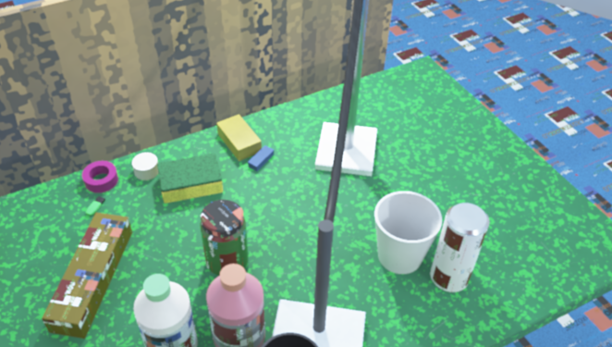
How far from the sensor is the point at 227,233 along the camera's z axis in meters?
0.829

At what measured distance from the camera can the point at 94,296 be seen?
2.752ft

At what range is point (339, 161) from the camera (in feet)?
2.533

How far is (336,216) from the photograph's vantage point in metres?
0.980

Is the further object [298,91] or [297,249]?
[298,91]

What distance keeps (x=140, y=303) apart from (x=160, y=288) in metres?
0.038

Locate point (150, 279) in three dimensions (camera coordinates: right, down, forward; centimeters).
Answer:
(-17.9, 12.2, 73.0)

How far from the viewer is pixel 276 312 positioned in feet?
2.825

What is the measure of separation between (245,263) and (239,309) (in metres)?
0.160

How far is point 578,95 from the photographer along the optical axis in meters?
2.637

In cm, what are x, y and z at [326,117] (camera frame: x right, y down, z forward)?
(3.7, -10.0, 113.8)

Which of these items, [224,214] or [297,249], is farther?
[297,249]

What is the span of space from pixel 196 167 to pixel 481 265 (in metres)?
0.452

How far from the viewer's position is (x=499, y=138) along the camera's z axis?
1108 millimetres

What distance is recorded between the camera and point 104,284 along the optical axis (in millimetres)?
865

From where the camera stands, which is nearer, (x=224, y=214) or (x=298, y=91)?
(x=224, y=214)

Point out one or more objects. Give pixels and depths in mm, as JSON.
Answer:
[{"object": "box", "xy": [88, 276], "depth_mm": 850}]

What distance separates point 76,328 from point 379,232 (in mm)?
414
